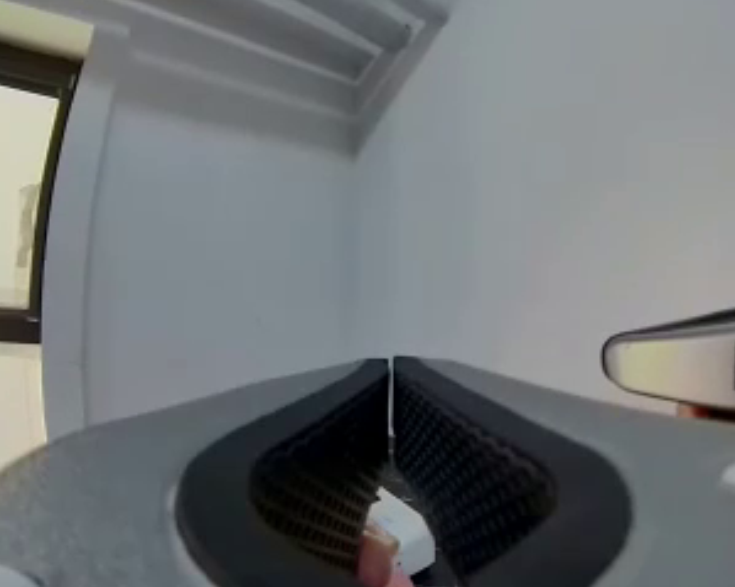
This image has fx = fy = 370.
For this image, determine the depth of pixel <556, 458>. Report lengths in mm.
=> 62 mm
Give me the range from the camera to pixel <669, 268>. Report lengths in mm.
=> 679 mm
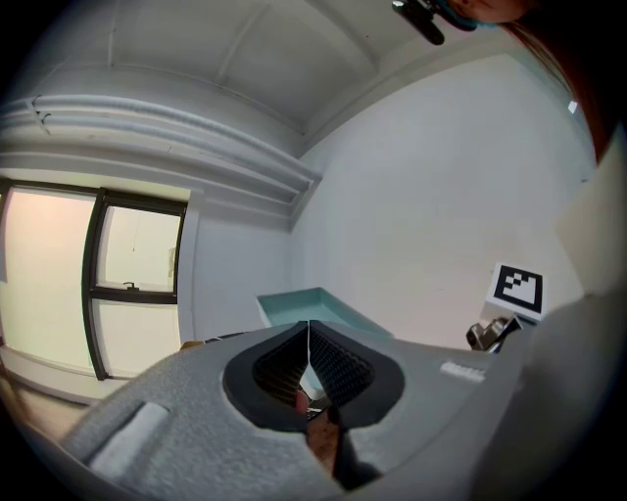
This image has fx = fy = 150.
For this image, determine the depth of pixel <427, 133>. Report lengths in mm.
=> 665 mm
Give me the range from the camera to pixel <240, 316>. Report lengths in mm.
=> 1146 mm
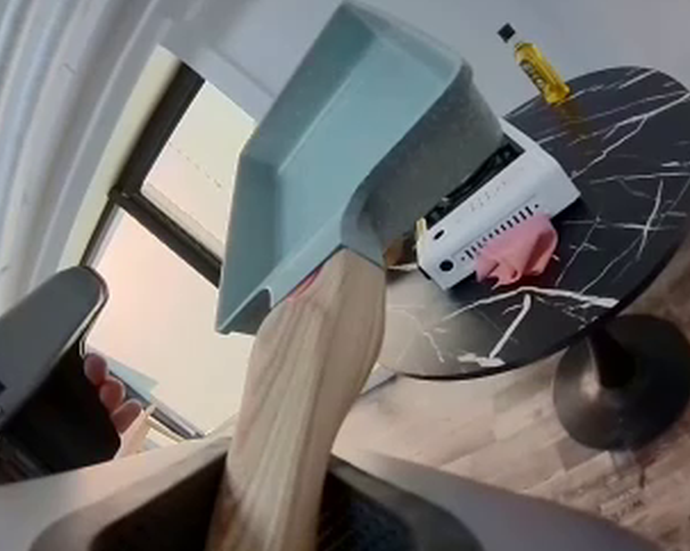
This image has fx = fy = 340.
For this image, determine the depth of pixel <315, 367>. Report lengths in mm.
=> 89 mm
Give me the range from the camera to pixel <340, 51>. Report lengths in mm.
=> 212 mm
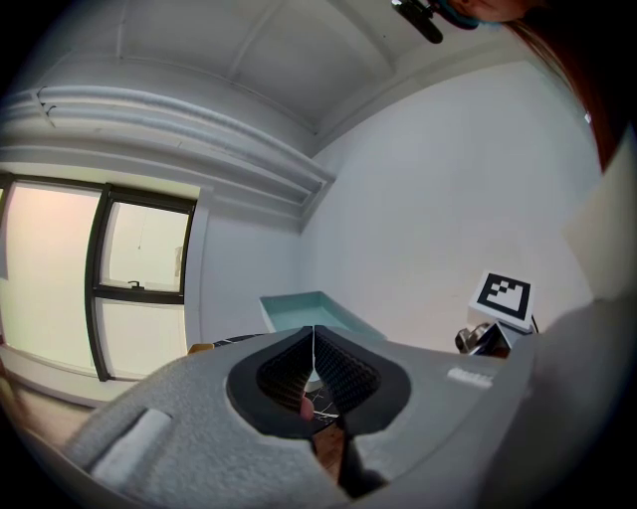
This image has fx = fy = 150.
For this image, determine the depth of pixel <264, 272>. Report lengths in mm.
=> 1311 mm
Give me the range from the camera to pixel <282, 235>. Report lengths in mm.
=> 1486 mm
